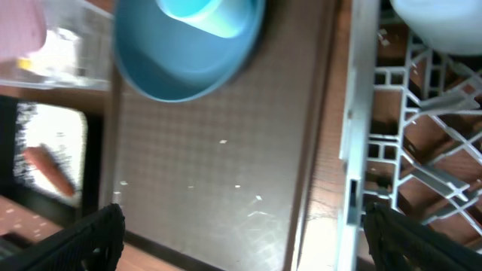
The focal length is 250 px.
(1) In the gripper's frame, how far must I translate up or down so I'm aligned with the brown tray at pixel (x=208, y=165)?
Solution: Down 93 millimeters
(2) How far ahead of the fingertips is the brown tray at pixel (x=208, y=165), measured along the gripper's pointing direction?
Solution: 193 millimeters
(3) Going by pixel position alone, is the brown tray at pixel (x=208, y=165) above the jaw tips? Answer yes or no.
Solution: Yes
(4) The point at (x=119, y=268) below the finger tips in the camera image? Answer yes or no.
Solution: Yes
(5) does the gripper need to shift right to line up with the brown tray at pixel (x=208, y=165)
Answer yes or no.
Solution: No
